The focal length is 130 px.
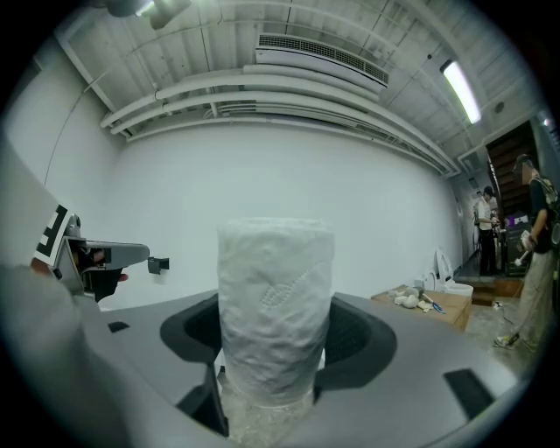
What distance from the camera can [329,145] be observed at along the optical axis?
1.288 meters

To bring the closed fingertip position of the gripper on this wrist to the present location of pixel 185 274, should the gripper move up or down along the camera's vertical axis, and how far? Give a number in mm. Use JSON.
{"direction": "down", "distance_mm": 358}

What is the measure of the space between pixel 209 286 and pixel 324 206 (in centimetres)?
118.6

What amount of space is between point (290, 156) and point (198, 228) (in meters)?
1.061

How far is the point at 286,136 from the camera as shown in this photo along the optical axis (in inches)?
48.62

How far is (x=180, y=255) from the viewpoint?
930 mm

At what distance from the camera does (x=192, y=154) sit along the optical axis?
1072 millimetres

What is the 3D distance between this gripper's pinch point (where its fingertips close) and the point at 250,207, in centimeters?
100.5

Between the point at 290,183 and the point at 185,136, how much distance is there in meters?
1.258

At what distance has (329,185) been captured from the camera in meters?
1.197

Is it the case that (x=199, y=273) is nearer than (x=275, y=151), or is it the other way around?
(x=199, y=273)

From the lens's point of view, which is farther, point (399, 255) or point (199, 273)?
point (399, 255)

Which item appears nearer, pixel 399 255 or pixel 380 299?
pixel 380 299

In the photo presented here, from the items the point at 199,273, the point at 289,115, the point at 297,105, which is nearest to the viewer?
the point at 199,273

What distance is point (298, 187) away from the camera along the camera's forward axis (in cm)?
114.9

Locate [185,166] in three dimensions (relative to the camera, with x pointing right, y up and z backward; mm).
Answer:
(-893, 549, -1046)

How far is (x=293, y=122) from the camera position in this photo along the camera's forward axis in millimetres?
1173

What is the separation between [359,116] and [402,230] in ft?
4.560

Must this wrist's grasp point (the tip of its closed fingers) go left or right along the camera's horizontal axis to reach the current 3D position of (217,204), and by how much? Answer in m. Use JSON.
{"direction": "left", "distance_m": 0.513}

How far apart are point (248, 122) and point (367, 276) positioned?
199.7 centimetres

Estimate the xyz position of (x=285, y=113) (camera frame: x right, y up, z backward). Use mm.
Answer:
(65, 1206, -1186)

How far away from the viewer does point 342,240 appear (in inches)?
44.04

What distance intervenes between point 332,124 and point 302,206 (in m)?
1.184

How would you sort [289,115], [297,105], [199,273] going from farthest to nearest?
[289,115] → [297,105] → [199,273]

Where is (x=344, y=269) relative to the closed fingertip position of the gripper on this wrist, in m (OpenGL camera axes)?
(0.582, -0.347, -0.969)

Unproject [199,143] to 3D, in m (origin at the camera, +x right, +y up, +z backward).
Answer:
(-0.811, 0.826, -1.099)

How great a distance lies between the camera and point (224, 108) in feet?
3.384
